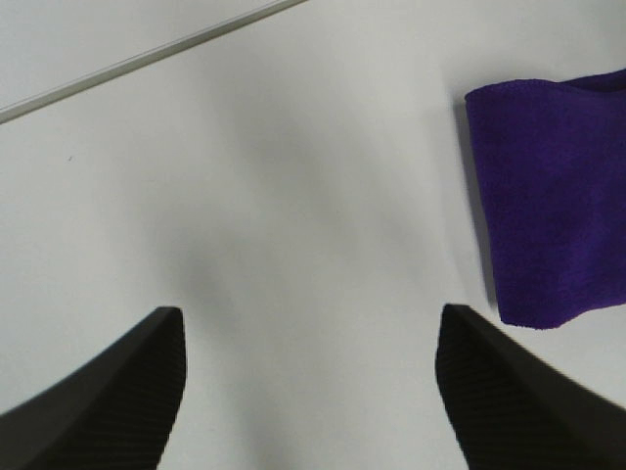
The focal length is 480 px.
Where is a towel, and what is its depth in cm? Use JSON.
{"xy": [547, 196], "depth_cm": 26.6}
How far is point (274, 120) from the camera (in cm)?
26.8
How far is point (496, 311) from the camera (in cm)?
26.9
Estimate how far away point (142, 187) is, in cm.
25.9
